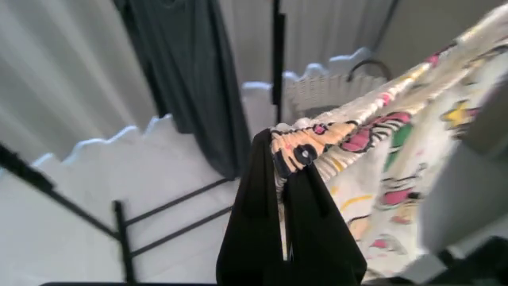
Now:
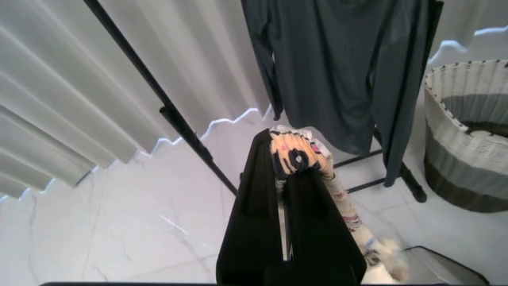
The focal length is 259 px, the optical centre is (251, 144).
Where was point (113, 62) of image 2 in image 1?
out of view
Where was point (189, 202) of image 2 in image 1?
[41, 247]
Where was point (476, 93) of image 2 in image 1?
[331, 104]
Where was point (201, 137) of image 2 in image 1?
[63, 161]
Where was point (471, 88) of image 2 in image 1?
[326, 99]
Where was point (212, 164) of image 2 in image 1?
[54, 194]
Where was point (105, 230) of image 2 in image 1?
out of view
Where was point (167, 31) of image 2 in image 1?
out of view
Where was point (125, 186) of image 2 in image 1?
out of view
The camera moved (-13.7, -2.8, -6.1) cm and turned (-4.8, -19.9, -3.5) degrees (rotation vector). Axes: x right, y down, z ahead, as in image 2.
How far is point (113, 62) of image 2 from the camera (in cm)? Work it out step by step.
Same point in image 1: out of view, so can't triangulate
Estimated depth ≈ 119.9 cm
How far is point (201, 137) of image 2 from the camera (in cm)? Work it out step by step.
Same point in image 1: (63, 161)
Lens distortion: small
Without the rotation = (63, 161) rotated by (4.8, 19.9, 3.5) degrees = (176, 131)
Disparity in x = 176 - 201 = -25 px
Pixels from centre = 176 - 251 = -75 px
Depth = (focal length × move right - pixels from centre × move ahead) / disparity = (259 × (-13.7) - (-75) × (-6.1)) / (-25) = (-3548.3 - 457.5) / (-25) = -4005.8 / (-25) = 160.2 cm
